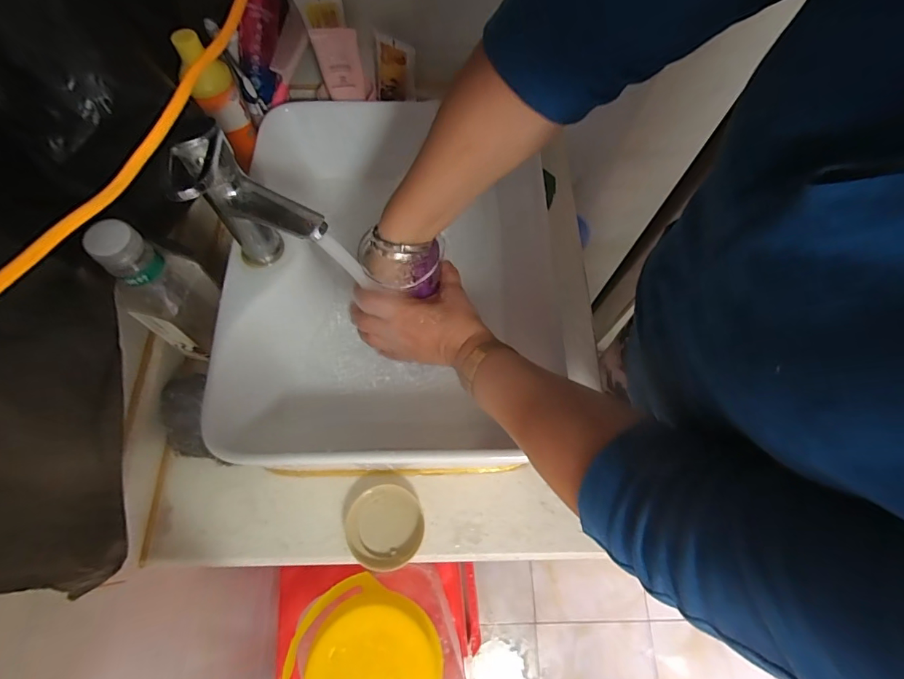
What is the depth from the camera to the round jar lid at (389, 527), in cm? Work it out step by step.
Opposite edges: (384, 483), (384, 572)
Physical size parallel to the image plane ≈ 9.9 cm
Size in the image = 572 - 483 = 89 px
Focal length ≈ 440 px
Distance from the camera = focal length · physical size / size in the image = 440 · 9.9 / 89 = 48.9 cm
